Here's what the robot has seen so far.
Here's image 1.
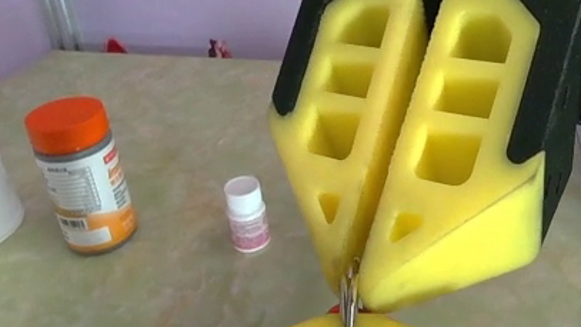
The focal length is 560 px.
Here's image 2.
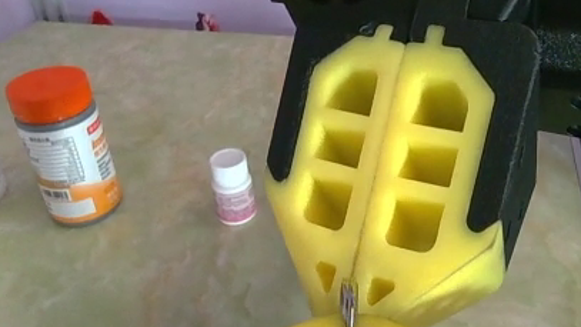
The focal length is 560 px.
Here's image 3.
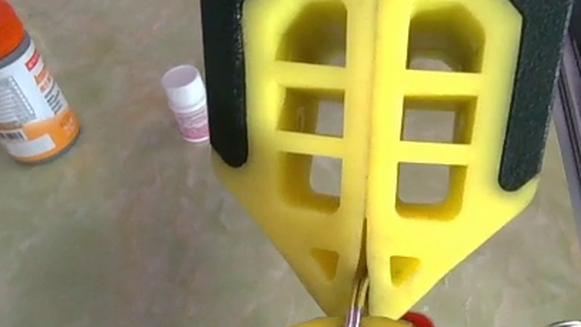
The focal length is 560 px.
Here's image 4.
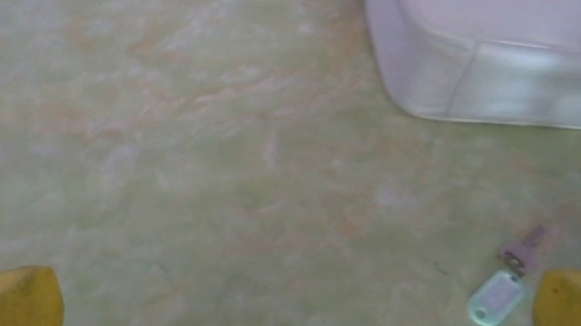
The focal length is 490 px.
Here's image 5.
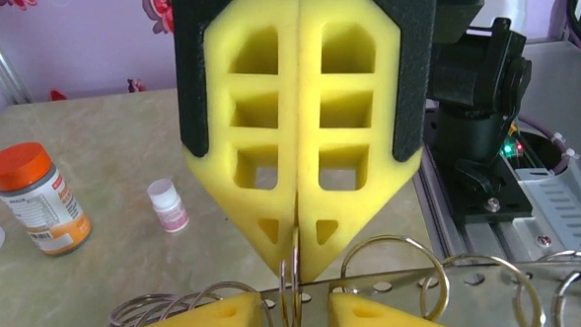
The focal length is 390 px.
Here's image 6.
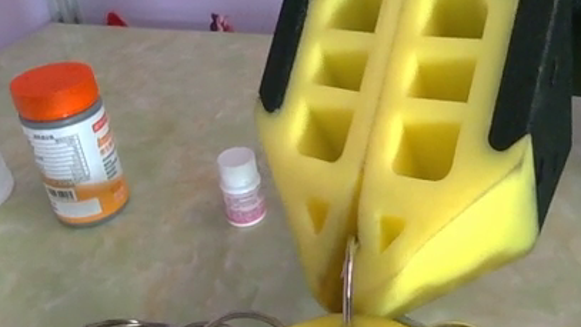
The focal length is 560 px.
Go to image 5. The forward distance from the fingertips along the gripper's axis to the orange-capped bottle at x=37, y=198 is 22.1 cm.
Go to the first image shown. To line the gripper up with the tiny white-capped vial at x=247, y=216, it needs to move 7.4 cm left.
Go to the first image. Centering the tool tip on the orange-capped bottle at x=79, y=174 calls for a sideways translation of 18.7 cm left.
